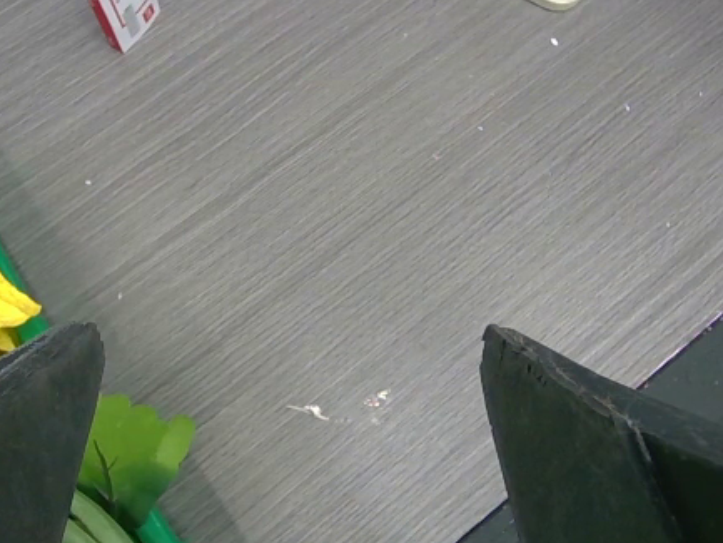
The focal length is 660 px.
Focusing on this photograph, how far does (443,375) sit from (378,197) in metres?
0.110

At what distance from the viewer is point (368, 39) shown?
0.418 m

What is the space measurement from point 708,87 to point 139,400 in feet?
1.311

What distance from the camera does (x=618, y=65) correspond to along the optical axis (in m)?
0.430

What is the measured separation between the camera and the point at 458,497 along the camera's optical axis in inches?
14.16

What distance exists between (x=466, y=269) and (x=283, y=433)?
14.1 cm

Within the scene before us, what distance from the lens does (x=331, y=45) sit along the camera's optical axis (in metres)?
0.414

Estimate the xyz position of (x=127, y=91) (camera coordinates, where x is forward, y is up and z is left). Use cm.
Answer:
(39.4, 11.2, 14.5)

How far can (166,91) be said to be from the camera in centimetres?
39.6

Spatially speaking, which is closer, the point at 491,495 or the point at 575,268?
the point at 491,495

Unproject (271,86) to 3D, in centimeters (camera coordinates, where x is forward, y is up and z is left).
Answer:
(40.4, 11.6, 5.7)

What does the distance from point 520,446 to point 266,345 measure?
0.835 ft

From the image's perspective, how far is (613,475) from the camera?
0.300ft

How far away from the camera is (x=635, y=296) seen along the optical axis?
0.396 m

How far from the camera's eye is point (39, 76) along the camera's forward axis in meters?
0.390

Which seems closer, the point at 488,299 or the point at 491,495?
the point at 491,495

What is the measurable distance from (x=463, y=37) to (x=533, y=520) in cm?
36.3

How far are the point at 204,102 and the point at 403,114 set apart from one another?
0.123 meters

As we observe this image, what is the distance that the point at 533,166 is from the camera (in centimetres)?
40.9

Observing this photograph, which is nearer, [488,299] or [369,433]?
[369,433]

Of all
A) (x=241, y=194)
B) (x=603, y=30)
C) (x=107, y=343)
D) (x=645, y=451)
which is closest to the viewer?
(x=645, y=451)

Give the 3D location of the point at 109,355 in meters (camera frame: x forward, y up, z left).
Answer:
(0.357, -0.047, 0.141)

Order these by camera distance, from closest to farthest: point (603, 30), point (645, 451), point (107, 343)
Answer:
point (645, 451)
point (107, 343)
point (603, 30)
